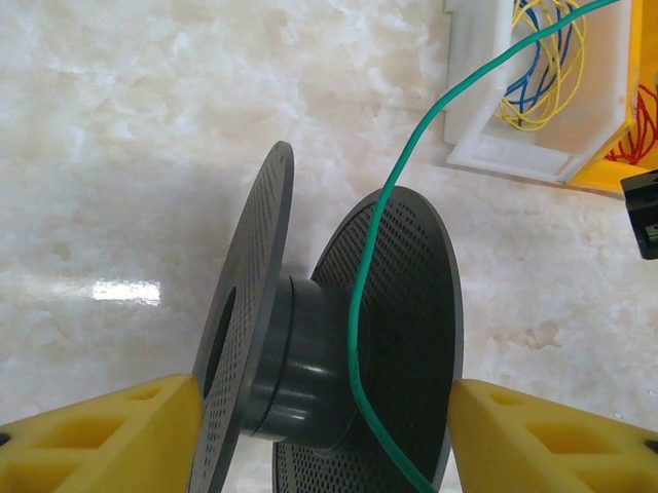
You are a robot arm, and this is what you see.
closer one (the spot at <382, 298>, the spot at <468, 469>) ... spot at <468, 469>
estimated depth of the spot at <30, 33> (m) ... 0.26
camera proximity the spot at <128, 27> vs the spot at <412, 369> ... spot at <412, 369>
lens-to-spot at <162, 141> distance (m) ... 0.29
the spot at <42, 378> distance from viewpoint (m) ... 0.26
straight-line distance the spot at <128, 27> to the spot at <42, 378> (m) ... 0.25
